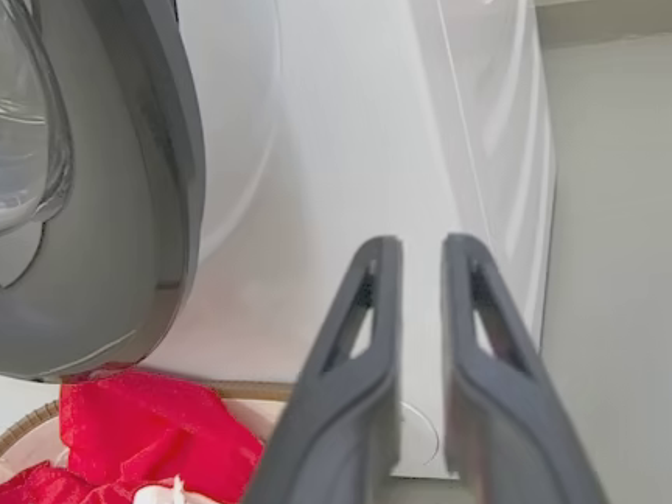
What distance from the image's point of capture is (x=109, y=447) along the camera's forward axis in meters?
0.61

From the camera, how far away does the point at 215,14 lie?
418 mm

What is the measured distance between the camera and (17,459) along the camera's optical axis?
0.63 meters

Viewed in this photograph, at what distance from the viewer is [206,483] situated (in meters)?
0.58

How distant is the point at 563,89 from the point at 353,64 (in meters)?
0.81

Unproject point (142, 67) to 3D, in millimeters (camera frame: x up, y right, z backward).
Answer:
(77, -81, -319)

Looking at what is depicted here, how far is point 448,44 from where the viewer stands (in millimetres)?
434

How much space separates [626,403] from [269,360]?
323mm

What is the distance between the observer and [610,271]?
0.79 meters

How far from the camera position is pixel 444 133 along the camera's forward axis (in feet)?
1.36

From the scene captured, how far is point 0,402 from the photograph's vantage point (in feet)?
2.38

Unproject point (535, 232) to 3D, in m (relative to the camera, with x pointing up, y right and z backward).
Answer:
(0.019, 0.191, -0.722)

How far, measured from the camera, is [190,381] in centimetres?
61.4

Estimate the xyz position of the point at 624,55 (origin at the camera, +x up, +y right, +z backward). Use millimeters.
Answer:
(310, 452, -1148)
